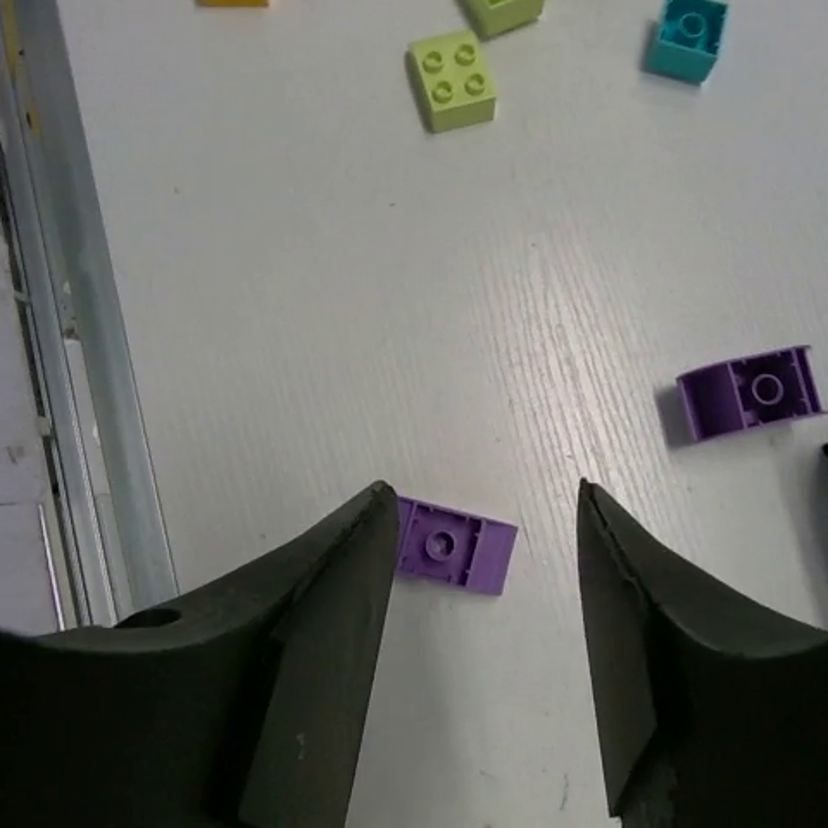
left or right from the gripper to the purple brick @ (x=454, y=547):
left
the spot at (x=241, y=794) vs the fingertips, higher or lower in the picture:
lower
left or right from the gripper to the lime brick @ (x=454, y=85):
left
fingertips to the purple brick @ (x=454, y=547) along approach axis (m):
0.061
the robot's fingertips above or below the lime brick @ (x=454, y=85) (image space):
below
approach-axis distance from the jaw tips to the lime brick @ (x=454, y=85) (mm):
247
